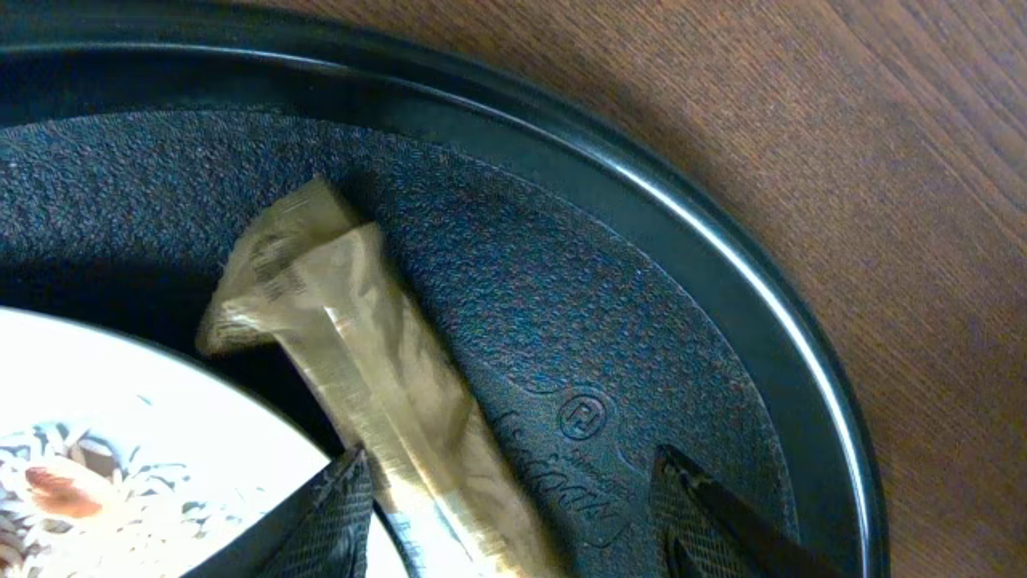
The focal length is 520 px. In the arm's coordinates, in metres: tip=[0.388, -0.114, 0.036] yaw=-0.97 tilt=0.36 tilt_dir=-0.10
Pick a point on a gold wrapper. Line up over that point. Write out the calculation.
Gold wrapper: pixel (377, 378)
Spot straight below the gripper: (471, 387)
Offset right in the picture ≈ -0.023 m
Offset up in the picture ≈ 0.009 m
Picture right, in the arm's axes = (cos(yaw), sin(yaw)) = (cos(-0.97), sin(-0.97)) = (0.565, -0.825)
Picture up, in the arm's axes = (-sin(yaw), cos(yaw)) = (0.825, 0.565)
Move = offset right × picture right + offset up × picture up = -0.023 × (0.565, -0.825) + 0.009 × (0.825, 0.565) = (-0.006, 0.024) m
Goal = tip + move = (0.388, -0.114) + (-0.006, 0.024) = (0.382, -0.090) m
Distance to move = √((-0.006)² + 0.024²) = 0.025 m
Already lined up (within 0.02 m)? 0.025 ≥ 0.02, so no
